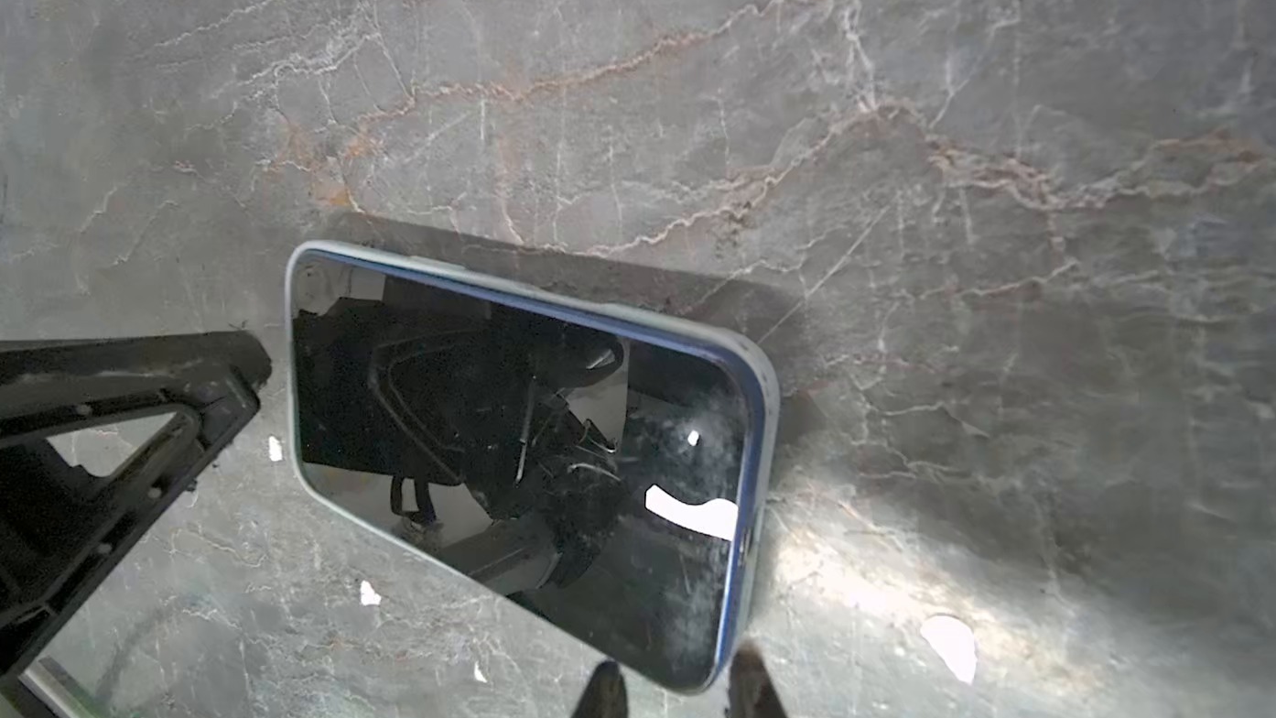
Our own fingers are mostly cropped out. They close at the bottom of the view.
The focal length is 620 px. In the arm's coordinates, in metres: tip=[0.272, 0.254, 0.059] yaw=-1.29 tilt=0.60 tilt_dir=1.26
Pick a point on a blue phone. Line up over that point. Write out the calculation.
Blue phone: at (545, 436)
Spot straight below the gripper: (776, 560)
Offset right in the picture ~ -0.052 m
Offset up in the picture ~ 0.022 m
Picture right, in the arm's axes = (cos(yaw), sin(yaw)) = (cos(-1.29), sin(-1.29)) = (0.277, -0.961)
Picture up, in the arm's axes = (-sin(yaw), cos(yaw)) = (0.961, 0.277)
Move = offset right * picture right + offset up * picture up = -0.052 * (0.277, -0.961) + 0.022 * (0.961, 0.277) = (0.007, 0.056) m
Goal = tip + move = (0.272, 0.254) + (0.007, 0.056) = (0.279, 0.310) m
Length of the move = sqrt(0.007**2 + 0.056**2) = 0.056 m
Lined up to begin with (within 0.02 m)? 0.056 >= 0.02, so no
